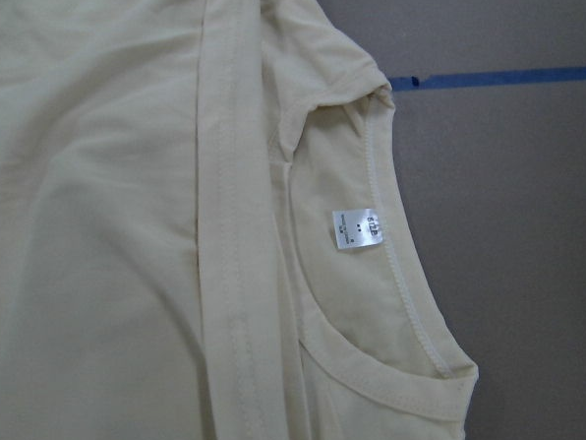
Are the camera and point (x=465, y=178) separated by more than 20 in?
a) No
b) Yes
a

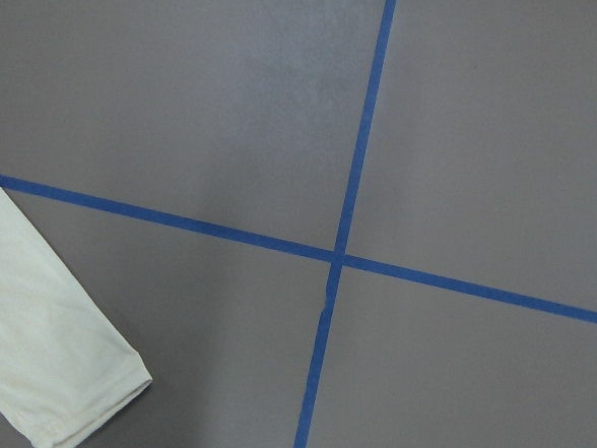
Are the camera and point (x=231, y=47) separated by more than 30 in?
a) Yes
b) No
b

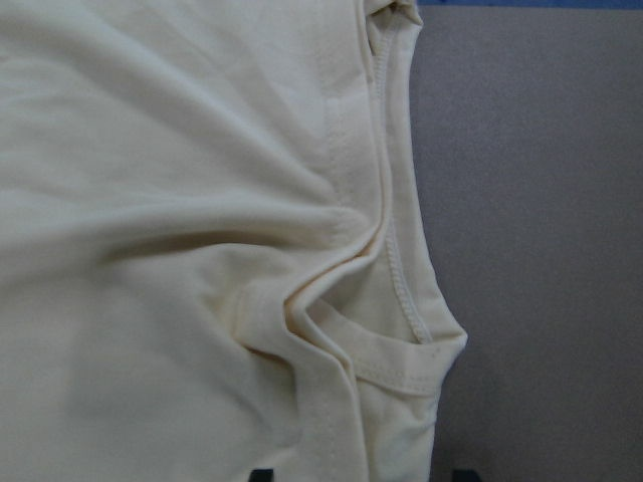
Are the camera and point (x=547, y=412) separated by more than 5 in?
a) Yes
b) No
a

